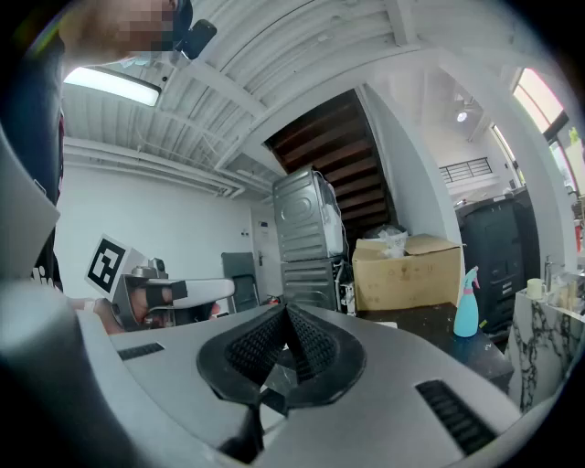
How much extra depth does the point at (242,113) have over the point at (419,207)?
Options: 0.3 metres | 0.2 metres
0.3 metres
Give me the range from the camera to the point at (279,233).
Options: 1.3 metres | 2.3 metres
1.3 metres
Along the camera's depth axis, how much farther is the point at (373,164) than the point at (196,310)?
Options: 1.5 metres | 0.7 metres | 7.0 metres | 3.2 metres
1.5 metres
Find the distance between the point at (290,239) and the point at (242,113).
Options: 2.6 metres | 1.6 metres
1.6 metres
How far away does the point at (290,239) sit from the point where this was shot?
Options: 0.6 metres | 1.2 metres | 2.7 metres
1.2 metres
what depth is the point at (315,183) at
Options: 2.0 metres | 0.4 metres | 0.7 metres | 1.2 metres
1.2 metres
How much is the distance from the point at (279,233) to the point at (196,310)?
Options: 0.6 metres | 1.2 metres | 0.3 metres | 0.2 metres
1.2 metres
